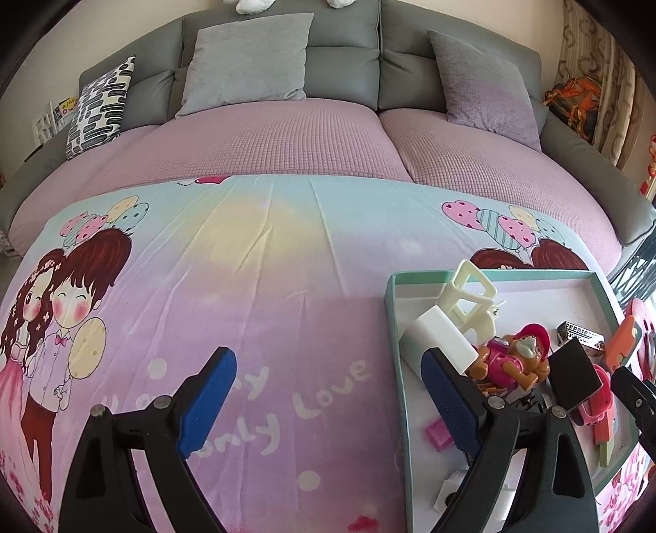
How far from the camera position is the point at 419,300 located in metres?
0.188

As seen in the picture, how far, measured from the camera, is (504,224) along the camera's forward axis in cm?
26.0

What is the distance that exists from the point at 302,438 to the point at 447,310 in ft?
0.407

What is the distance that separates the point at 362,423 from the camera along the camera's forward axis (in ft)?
0.461

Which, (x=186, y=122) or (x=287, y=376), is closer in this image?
(x=287, y=376)

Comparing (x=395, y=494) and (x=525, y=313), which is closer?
(x=395, y=494)

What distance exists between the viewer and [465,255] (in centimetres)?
22.4

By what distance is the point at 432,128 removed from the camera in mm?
497

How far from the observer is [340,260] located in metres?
0.217

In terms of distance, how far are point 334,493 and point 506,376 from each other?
0.426 feet

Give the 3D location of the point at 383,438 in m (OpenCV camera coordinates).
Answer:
(0.036, 0.098, 0.134)

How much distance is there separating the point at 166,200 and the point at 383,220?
10.86 inches

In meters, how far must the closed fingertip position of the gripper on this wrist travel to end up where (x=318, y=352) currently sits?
0.042

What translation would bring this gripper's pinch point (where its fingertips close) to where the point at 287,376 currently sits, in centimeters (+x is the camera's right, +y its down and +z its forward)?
(-2.6, 2.8, 2.9)

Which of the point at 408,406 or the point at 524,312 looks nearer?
the point at 408,406

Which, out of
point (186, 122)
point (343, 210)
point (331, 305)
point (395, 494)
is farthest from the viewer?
point (186, 122)

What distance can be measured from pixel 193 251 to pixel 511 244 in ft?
1.140

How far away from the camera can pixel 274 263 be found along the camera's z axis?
0.214 meters

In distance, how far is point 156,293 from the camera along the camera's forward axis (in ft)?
0.622

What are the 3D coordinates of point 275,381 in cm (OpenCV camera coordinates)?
(-3.4, 6.6, 15.7)

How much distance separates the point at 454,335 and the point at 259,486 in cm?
14.9

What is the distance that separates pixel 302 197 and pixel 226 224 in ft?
0.293

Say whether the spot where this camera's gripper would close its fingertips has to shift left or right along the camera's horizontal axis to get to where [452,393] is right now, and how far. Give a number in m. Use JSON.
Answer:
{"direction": "right", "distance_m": 0.046}

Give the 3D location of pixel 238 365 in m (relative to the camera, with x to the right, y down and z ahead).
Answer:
(-0.062, 0.058, 0.161)

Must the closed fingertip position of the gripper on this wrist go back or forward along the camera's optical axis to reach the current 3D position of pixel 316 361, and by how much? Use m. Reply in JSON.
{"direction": "forward", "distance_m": 0.036}

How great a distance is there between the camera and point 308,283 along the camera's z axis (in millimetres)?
203

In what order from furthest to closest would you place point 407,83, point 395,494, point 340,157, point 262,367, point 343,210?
point 407,83, point 340,157, point 343,210, point 262,367, point 395,494
